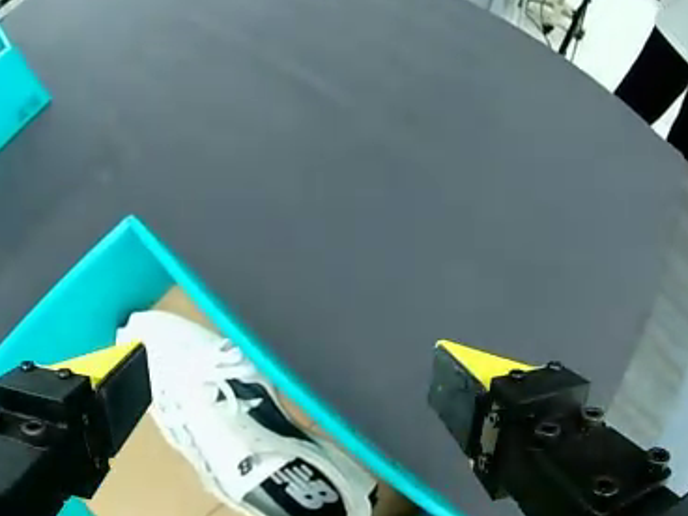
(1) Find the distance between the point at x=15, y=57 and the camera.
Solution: I'd estimate 15.1 inches.
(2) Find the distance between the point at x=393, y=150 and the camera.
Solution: I'd estimate 18.7 inches.
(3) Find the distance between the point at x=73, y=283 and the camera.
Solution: I'd estimate 10.5 inches.
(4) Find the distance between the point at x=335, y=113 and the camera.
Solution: I'd estimate 19.3 inches.
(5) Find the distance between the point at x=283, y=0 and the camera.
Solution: I'd estimate 22.9 inches.
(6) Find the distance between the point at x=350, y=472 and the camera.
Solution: I'd estimate 12.2 inches.
